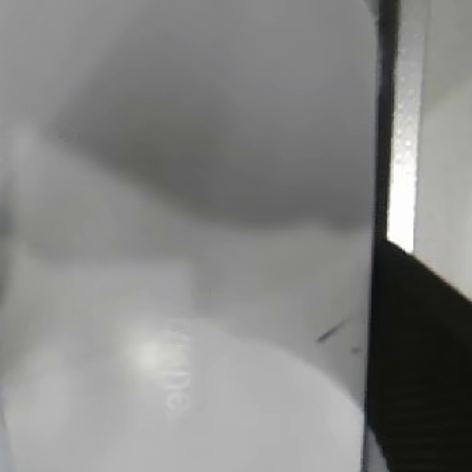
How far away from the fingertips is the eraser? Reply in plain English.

Roughly 2.0 centimeters.

